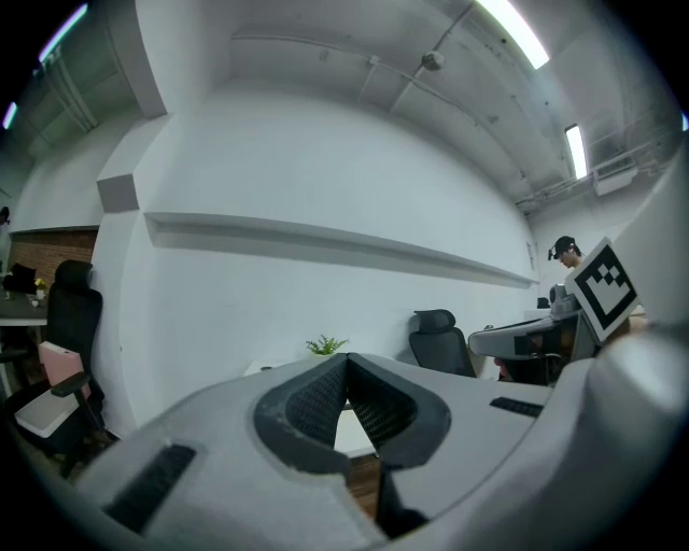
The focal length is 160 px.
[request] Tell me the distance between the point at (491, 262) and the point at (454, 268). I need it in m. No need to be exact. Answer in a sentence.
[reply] The direct distance between the point at (491, 262) and the point at (454, 268) works out to 0.52 m.
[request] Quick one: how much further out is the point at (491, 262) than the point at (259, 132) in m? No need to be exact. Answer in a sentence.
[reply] The difference in camera distance, the point at (491, 262) minus the point at (259, 132), is 0.60 m.
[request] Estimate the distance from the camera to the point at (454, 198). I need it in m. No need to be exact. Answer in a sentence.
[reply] The point at (454, 198) appears at a camera distance of 1.33 m.
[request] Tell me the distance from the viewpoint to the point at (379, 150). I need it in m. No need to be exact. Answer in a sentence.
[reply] The camera sees the point at (379, 150) at a depth of 1.09 m.
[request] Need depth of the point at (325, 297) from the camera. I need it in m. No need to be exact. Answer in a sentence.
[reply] In camera coordinates, the point at (325, 297) has a depth of 0.92 m.
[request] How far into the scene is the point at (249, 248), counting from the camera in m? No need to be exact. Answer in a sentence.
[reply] The point at (249, 248) lies at roughly 0.82 m from the camera.
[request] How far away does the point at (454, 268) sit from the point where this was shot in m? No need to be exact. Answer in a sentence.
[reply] The point at (454, 268) has a depth from the camera of 1.37 m.
